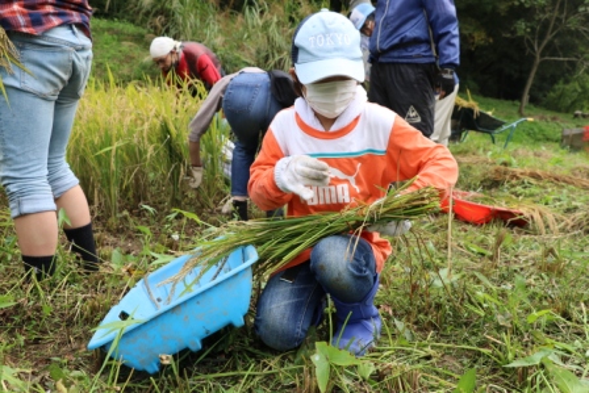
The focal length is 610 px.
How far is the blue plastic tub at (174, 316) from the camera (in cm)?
141.9
